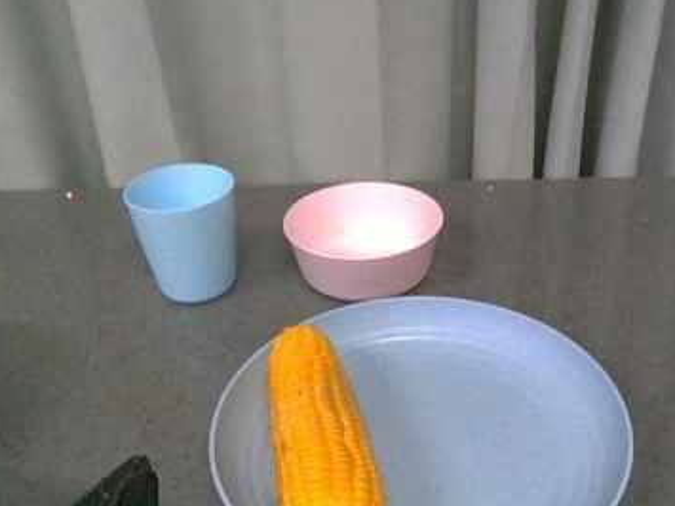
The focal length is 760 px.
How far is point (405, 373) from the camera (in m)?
0.47
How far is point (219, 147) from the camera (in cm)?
72.0
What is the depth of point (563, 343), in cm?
45.0
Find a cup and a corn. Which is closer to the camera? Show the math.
Cup: at (204, 189), depth ≈ 55.2 cm
Corn: at (331, 489), depth ≈ 33.9 cm
Compare the depths: 33.9 < 55.2
Closer to the camera: corn
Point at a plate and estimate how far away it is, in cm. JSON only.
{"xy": [501, 427], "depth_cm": 42.6}
